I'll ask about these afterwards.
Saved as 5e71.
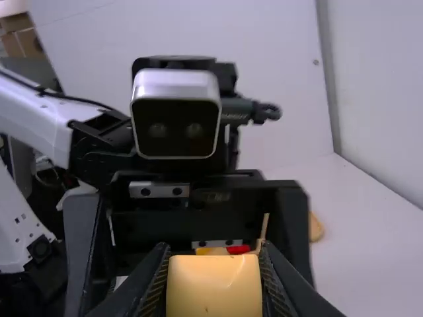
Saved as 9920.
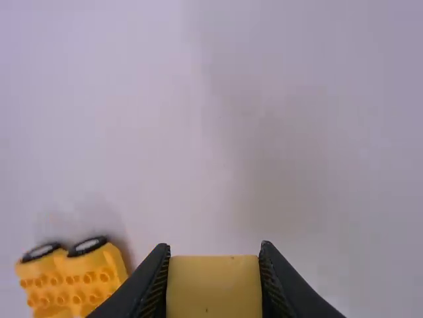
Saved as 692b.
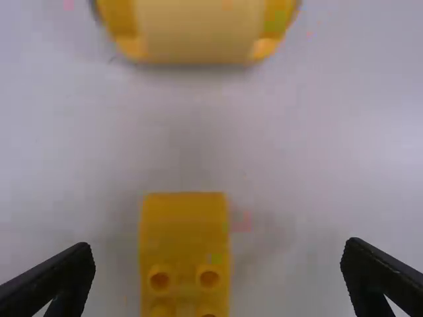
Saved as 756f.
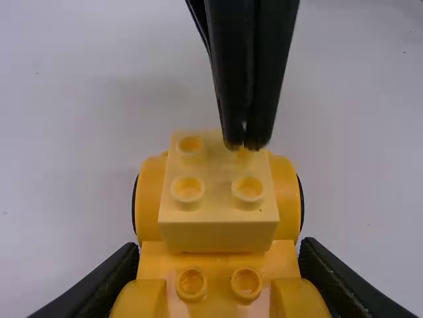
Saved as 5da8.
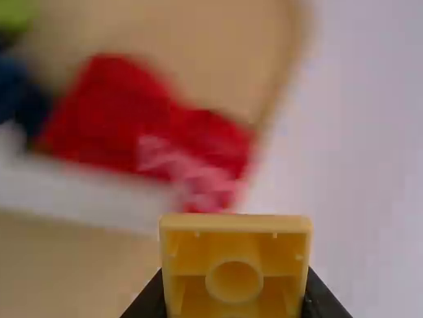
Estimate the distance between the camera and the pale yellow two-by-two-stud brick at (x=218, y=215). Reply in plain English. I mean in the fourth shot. Seen from the camera, the pale yellow two-by-two-stud brick at (x=218, y=215) lies at a depth of 73 mm.
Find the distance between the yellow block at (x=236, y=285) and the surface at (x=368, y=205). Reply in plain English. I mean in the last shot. The distance of the yellow block at (x=236, y=285) from the surface at (x=368, y=205) is about 178 mm.
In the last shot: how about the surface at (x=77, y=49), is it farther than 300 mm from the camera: no
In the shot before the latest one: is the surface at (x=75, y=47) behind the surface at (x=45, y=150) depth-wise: yes
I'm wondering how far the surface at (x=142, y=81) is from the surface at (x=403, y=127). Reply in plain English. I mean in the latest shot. Between the surface at (x=403, y=127) and the surface at (x=142, y=81), the distance is 190 mm.
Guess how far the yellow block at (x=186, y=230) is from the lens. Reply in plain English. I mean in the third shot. The yellow block at (x=186, y=230) appears at a camera distance of 84 mm.
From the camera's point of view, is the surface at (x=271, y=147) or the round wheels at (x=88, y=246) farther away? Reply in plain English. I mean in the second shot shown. As for the round wheels at (x=88, y=246) and the surface at (x=271, y=147), the farther away is the round wheels at (x=88, y=246).
